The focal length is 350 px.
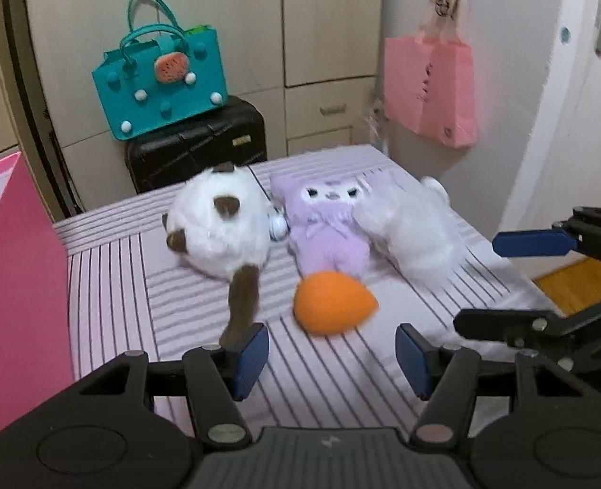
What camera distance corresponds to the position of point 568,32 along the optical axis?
467mm

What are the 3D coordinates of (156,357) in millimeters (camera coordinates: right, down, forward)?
(-95, 73, 210)

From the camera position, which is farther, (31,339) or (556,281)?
(556,281)

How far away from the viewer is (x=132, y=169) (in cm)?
76.3

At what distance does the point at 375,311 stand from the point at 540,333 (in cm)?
11.2

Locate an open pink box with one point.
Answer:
(16, 288)

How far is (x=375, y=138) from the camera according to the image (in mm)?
1145

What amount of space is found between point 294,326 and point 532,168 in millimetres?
766

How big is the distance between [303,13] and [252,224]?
0.94 meters

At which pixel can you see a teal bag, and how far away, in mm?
(163, 78), 682 mm

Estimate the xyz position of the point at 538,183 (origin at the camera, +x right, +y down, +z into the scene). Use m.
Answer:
(0.599, -0.157, 0.745)

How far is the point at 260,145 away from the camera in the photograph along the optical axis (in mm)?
880

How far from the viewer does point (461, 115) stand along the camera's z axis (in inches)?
29.62

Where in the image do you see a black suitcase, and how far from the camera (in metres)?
[196, 145], 0.794 metres

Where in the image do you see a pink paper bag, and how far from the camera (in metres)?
(429, 83), 0.810 metres

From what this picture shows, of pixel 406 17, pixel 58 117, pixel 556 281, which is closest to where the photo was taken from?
pixel 58 117

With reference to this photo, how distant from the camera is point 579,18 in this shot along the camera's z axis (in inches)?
17.49

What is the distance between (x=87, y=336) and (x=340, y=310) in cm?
18.3

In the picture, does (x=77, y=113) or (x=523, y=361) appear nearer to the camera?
(x=523, y=361)

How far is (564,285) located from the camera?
1.06m

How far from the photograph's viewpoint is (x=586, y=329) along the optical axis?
0.366ft

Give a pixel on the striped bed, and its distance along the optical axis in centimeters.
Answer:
(348, 383), 19.7 centimeters
